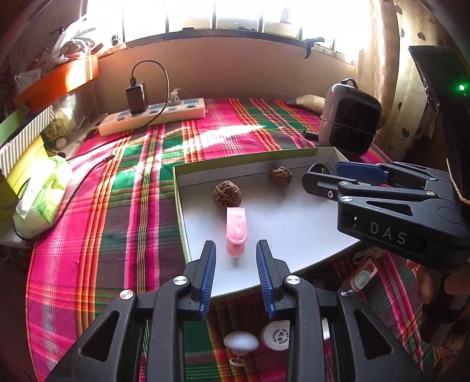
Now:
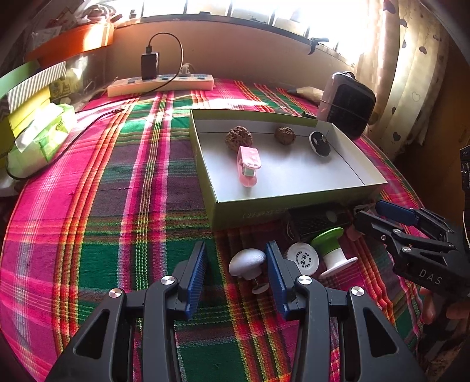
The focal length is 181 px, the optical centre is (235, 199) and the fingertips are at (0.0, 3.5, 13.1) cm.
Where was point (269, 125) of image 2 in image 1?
[263, 165]
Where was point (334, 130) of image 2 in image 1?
[336, 155]
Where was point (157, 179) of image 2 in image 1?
[148, 250]
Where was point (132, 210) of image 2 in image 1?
[130, 283]
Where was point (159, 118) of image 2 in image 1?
[148, 167]
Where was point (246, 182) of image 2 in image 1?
[232, 252]
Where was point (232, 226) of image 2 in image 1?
[219, 302]
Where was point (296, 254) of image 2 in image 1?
[274, 331]
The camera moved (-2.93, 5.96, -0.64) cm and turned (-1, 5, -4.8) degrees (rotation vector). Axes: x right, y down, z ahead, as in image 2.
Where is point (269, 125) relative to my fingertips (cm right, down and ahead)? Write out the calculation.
Match in image 1: (263, 165)
Lens distortion: too large to triangulate
Depth by eye ≈ 24.1 cm
Right of the camera ≈ 5.0 cm
Down from the camera ≈ -10.7 cm
From the fingertips = (right, down, depth) - fingertips = (5.0, -10.7, 24.1) - (0.0, 3.5, 13.1) = (5.0, -14.2, 11.0) cm
Between the fingers? no
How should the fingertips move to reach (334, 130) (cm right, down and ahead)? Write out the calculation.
Match in image 1: (336, 155)
Lens distortion: too large to triangulate
Depth by eye ≈ 26.5 cm
Right of the camera ≈ 17.2 cm
Down from the camera ≈ -12.0 cm
From the fingertips = (right, down, depth) - fingertips = (17.2, -12.0, 26.5) - (0.0, 3.5, 13.1) = (17.2, -15.5, 13.4) cm
Between the fingers? no
